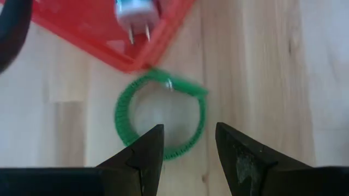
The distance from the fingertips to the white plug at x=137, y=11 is 8.8 centimeters.
